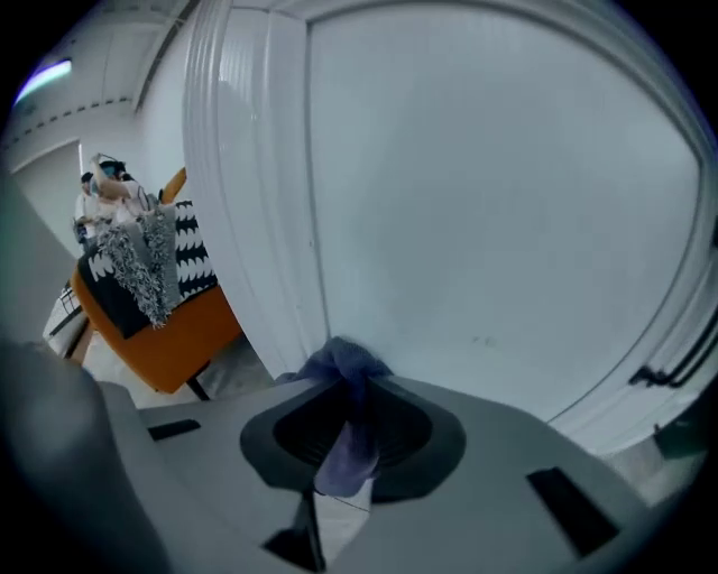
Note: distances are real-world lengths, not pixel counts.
How far are the spot at (208, 306) and the spot at (204, 307) from each other? Tell me briefly. 0.010 meters or so.
Measured from the camera, is the spot at (230, 372) farther than the spot at (343, 375)? Return a boolean. true
please estimate depth for the spot at (204, 307)
Tell me briefly. 0.350 meters from the camera.
Checking: how far is the spot at (208, 306) from my camera right now? Answer in a sentence. It's roughly 0.359 meters from the lens.
How far away does the spot at (227, 389) sit from the point where this was shot? Answer in a sentence. Its depth is about 0.464 meters.
Length of the straight line joining the spot at (343, 375) and the spot at (227, 389)? Tell me briefly. Estimated: 0.659 meters.
